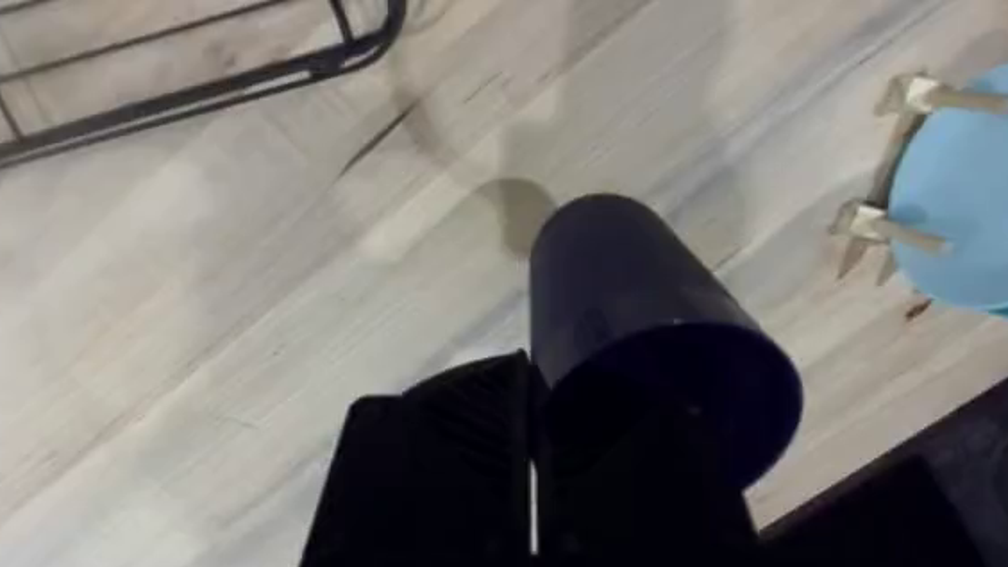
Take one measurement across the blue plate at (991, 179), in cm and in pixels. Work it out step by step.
True span: about 11.3 cm
Edge pixels: (989, 74), (989, 310)
Span in the image = 310 - 74 = 236 px
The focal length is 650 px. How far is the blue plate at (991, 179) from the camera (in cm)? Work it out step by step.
Distance from the camera = focal length * true span / span in the image = 650 * 11.3 / 236 = 31.1 cm
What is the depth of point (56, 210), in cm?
35.0
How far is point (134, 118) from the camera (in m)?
0.335
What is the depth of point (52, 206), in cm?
34.9
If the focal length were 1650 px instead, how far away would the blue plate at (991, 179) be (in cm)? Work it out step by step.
Distance from the camera = focal length * true span / span in the image = 1650 * 11.3 / 236 = 79.0 cm
